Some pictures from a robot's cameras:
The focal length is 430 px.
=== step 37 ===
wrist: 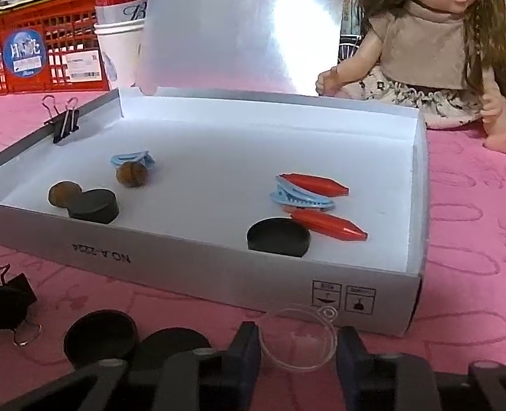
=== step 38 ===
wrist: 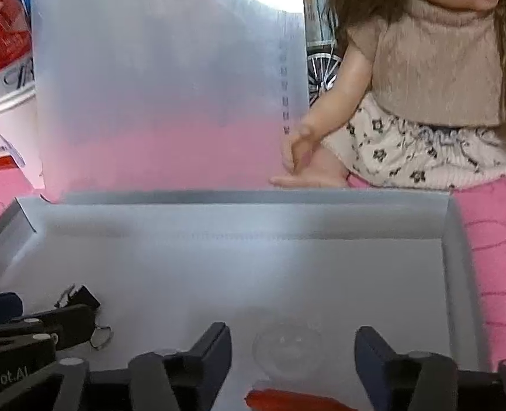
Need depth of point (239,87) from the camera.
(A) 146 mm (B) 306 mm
B
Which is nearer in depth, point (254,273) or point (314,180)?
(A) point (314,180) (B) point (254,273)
B
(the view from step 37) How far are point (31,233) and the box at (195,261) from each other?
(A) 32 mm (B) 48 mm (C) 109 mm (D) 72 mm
C
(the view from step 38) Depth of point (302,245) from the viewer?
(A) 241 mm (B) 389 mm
A
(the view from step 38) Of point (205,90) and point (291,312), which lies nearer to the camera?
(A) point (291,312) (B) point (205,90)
A
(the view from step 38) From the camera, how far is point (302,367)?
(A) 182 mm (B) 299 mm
A
